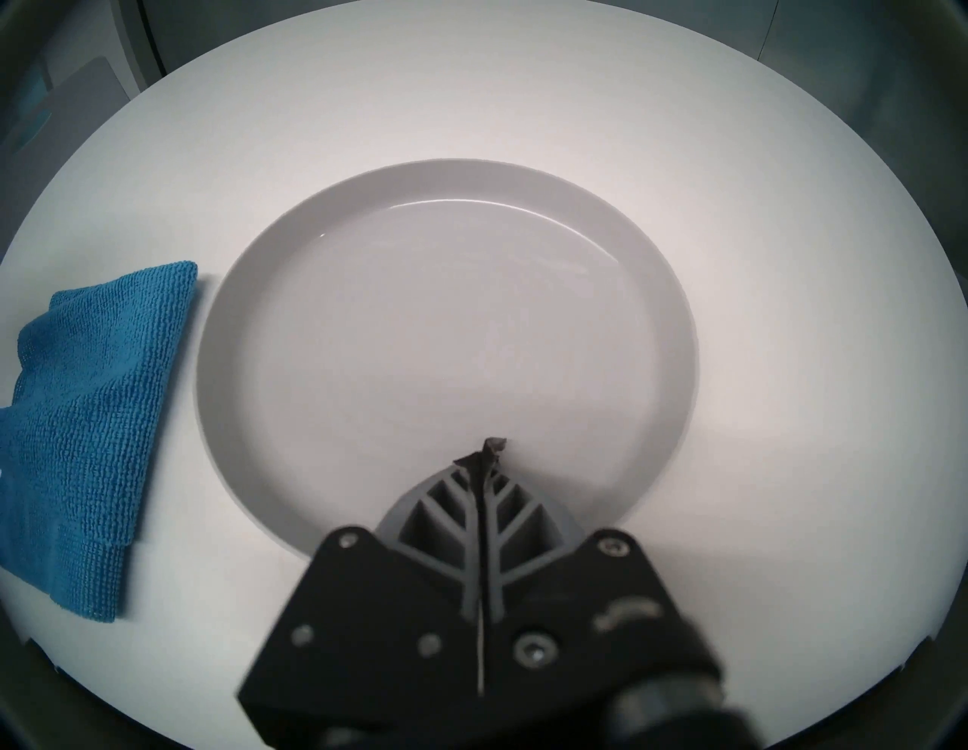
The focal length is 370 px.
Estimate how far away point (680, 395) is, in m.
0.13
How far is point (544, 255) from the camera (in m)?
0.17
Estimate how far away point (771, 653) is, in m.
0.09
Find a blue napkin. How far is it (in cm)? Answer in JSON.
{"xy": [115, 368], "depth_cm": 12.5}
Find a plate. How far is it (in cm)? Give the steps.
Position in the image: (428, 308)
Edges: (196, 374), (693, 327)
Size in the image = sqrt((693 - 196)^2 + (374 - 327)^2) = 499 px
Actual size: about 19.6 cm
Depth = focal length * actual size / size in the image = 370 * 19.6 / 499 = 14.5 cm
